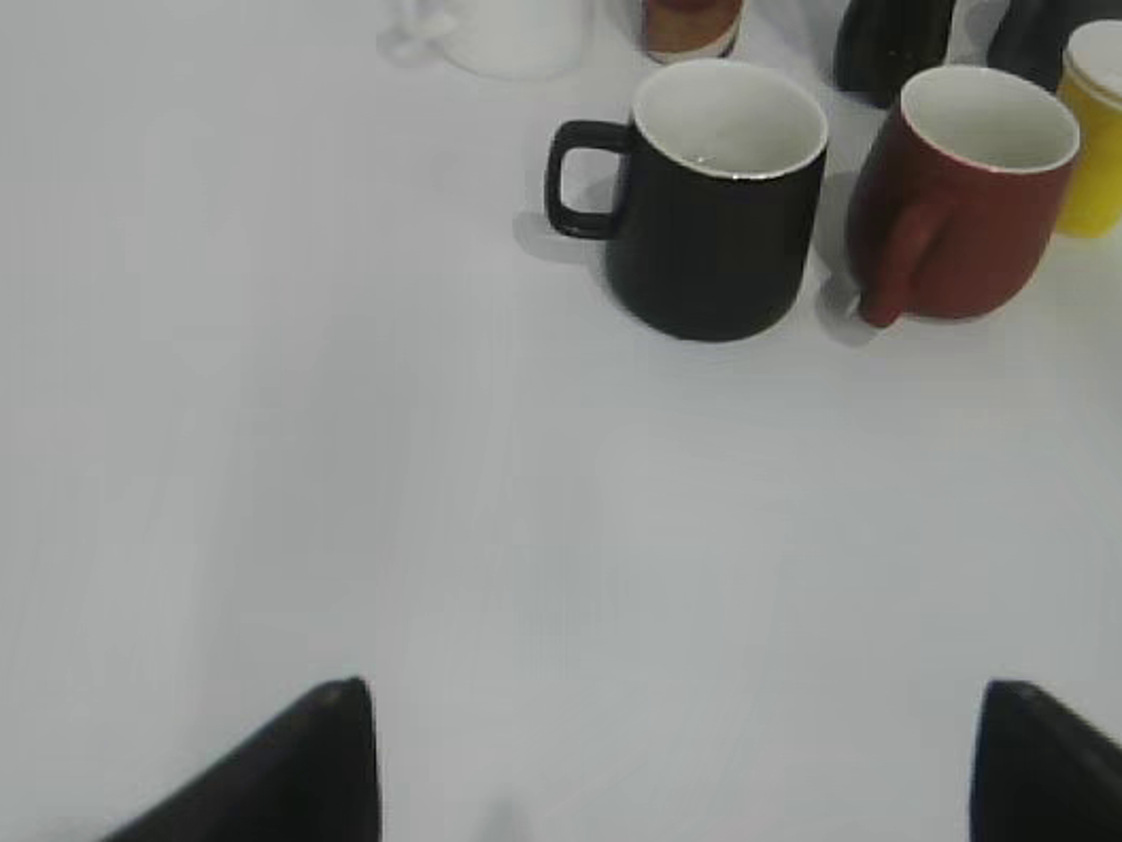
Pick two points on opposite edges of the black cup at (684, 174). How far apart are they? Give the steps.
Real size ≈ 11.4 cm
Edges: (653, 327), (708, 59)
Size in pixels = √((708 - 653)² + (327 - 59)²) = 274 px
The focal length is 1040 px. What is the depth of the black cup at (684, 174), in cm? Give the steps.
Distance = focal length × real size / size in pixels = 1040 × 11.4 / 274 = 43.3 cm
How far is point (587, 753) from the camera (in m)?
0.33
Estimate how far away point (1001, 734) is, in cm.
10.9
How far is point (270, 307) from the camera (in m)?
0.44
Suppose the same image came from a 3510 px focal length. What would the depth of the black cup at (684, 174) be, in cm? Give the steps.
Distance = focal length × real size / size in pixels = 3510 × 11.4 / 274 = 146.0 cm
